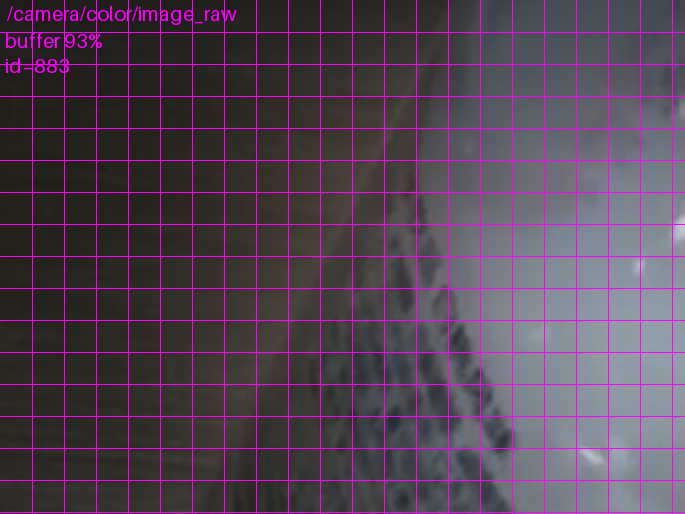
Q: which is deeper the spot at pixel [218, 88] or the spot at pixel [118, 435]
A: The spot at pixel [218, 88]
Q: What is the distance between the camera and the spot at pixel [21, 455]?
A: 0.18 m
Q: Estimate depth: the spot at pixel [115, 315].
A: 0.20 m
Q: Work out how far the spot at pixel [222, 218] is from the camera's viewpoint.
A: 0.22 m
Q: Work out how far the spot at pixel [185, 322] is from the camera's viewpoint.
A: 0.21 m
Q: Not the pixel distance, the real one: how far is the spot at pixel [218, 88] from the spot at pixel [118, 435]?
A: 0.09 m
